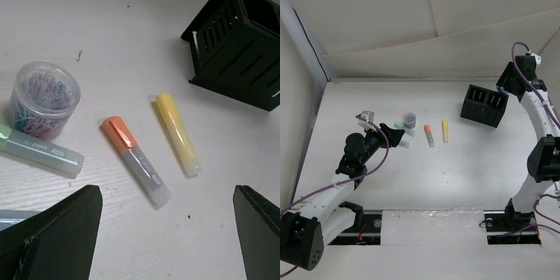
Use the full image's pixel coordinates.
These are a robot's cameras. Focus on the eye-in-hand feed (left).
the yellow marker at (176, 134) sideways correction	Right: 0.3cm
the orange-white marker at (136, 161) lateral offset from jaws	Left: 4.3cm
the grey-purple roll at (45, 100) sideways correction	Left: 12.1cm
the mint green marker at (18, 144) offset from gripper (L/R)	Left: 14.6cm
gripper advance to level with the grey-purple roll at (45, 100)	15.4cm
